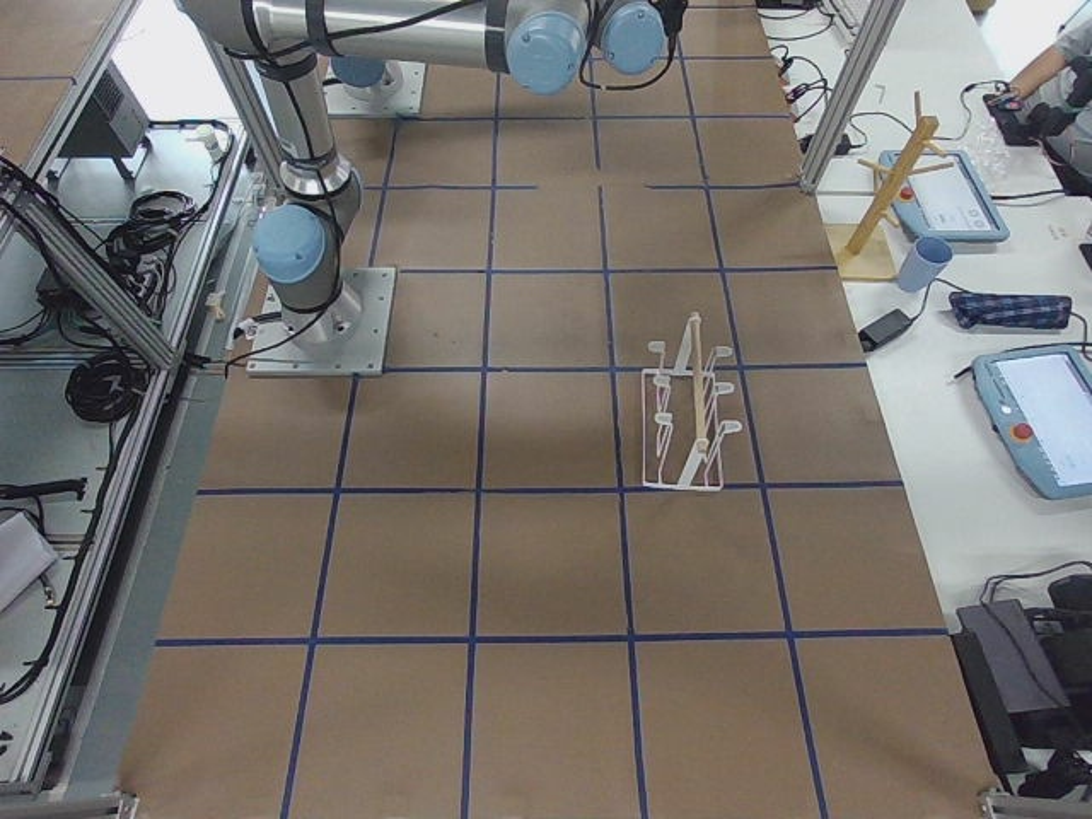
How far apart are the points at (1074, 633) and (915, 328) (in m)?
0.63
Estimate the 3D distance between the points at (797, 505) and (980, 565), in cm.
33.8
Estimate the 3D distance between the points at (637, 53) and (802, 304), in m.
0.68
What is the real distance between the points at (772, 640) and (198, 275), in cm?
210.3
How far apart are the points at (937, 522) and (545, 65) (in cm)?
100.4
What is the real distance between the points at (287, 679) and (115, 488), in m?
1.20
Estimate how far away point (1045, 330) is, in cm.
130.2
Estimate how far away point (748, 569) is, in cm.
99.8
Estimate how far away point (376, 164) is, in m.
1.46
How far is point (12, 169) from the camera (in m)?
1.39
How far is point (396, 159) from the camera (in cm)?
146.3
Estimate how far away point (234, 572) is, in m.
1.00
